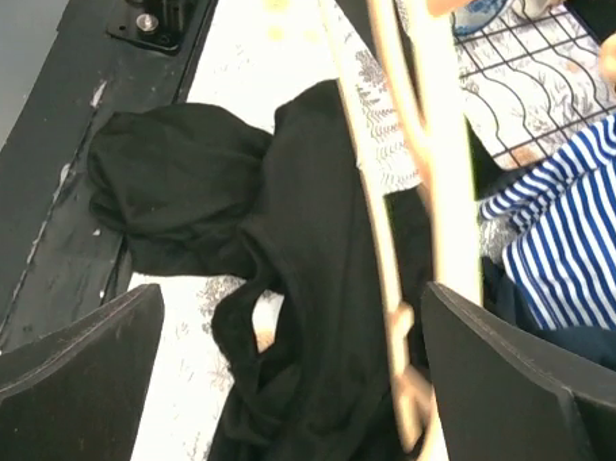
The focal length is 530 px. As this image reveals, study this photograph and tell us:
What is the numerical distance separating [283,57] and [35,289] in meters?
0.310

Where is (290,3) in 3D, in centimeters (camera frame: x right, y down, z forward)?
(-1.9, -23.7, 55.2)

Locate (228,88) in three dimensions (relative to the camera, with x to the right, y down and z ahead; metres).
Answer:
(-0.075, -0.134, 0.498)

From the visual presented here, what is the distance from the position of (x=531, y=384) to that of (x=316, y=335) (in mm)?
284

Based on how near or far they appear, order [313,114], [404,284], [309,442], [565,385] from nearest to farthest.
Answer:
[565,385] < [309,442] < [313,114] < [404,284]

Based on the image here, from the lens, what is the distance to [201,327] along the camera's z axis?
411 mm

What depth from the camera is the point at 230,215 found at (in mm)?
404

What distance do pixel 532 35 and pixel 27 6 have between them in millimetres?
513

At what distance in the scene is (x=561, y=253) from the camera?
412 millimetres

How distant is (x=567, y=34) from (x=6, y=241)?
59.7 centimetres

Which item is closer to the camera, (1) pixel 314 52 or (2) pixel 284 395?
(2) pixel 284 395

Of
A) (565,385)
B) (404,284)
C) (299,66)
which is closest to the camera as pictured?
(565,385)

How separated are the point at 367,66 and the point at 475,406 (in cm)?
48.0

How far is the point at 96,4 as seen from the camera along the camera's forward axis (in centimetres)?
50.4

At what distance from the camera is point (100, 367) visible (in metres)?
0.104

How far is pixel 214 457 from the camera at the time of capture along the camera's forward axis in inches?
14.44

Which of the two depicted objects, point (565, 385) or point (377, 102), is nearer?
point (565, 385)

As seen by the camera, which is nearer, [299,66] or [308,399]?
[308,399]

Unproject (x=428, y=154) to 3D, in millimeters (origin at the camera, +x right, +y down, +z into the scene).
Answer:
(36, -23, 160)

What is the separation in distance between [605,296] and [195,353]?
30.8 cm

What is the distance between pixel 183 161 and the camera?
1.395ft

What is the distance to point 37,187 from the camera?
16.76 inches

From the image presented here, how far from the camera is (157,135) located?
42.9 centimetres
